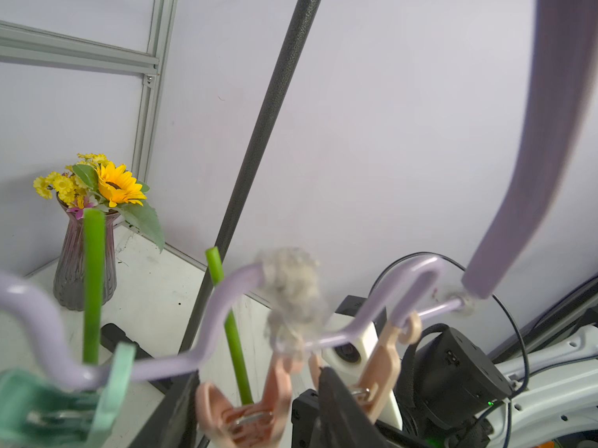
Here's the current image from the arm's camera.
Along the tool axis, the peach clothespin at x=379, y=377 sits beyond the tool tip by 2.0 cm.
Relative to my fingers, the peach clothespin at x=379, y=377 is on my right.
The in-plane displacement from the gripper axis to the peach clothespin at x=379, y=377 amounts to 5.5 cm to the right and 2.5 cm down.
